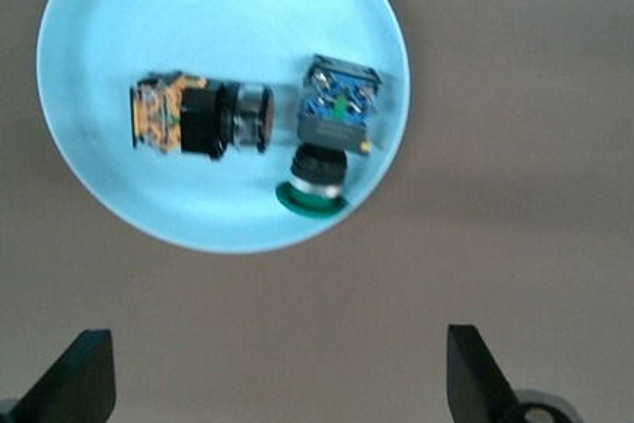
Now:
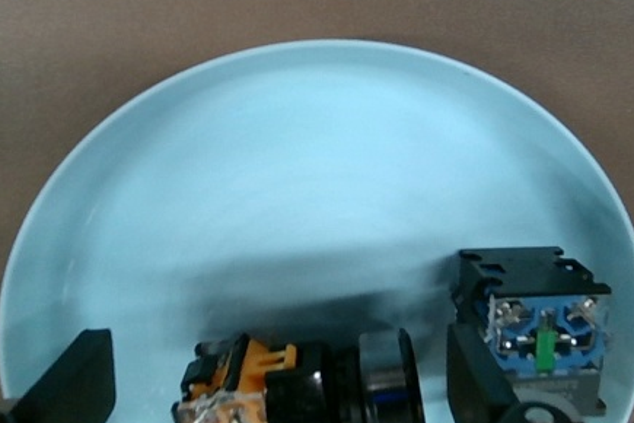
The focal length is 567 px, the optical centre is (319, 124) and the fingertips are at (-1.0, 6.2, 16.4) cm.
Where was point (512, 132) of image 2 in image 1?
out of view
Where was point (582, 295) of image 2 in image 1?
[365, 81]
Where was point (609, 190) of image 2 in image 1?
[400, 38]
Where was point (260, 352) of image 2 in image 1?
[186, 78]
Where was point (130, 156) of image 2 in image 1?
out of view
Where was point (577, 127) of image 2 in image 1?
out of view
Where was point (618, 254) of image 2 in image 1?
[399, 74]
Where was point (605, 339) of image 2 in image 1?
[374, 112]
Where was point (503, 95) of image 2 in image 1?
out of view
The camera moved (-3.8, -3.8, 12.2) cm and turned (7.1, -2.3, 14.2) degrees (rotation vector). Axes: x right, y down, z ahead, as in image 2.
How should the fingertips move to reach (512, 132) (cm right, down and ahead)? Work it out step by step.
In image 1: out of view, so can't triangulate
Depth: about 15.9 cm
Right of the camera = (x - centre x) * depth / focal length = (512 - 319) * 15.9 / 567 = 5.4 cm
Down from the camera = (y - centre y) * depth / focal length = (132 - 124) * 15.9 / 567 = 0.2 cm
From the fingertips = (right, down, depth) - fingertips = (5.4, 0.2, 15.9) - (-1.0, 6.2, 16.4) = (6.4, -6.0, -0.5) cm
Would closing now pinch that exact spot? no
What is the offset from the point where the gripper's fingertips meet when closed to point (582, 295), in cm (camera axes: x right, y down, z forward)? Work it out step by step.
In image 1: (365, 81)
Lens distortion: small
Without the rotation = (365, 81) rotated by (-7.1, 2.3, -14.2) degrees = (384, 138)
Shift in x = 384 - 582 = -198 px
Pixels from centre = 384 - 319 = 65 px
Depth = (focal length * move right - pixels from centre * move ahead) / shift = (567 * (-3.8) - 65 * 12.2) / (-198) = (-2154.6 - 793) / (-198) = -2947.6 / (-198) = 14.9 cm
Right of the camera = (x - centre x) * depth / focal length = (582 - 319) * 14.9 / 567 = 6.9 cm
Down from the camera = (y - centre y) * depth / focal length = (295 - 124) * 14.9 / 567 = 4.5 cm
From the fingertips = (right, down, depth) - fingertips = (6.9, 4.5, 14.9) - (-1.0, 6.2, 16.4) = (7.9, -1.7, -1.5) cm
Would closing now pinch that exact spot? no
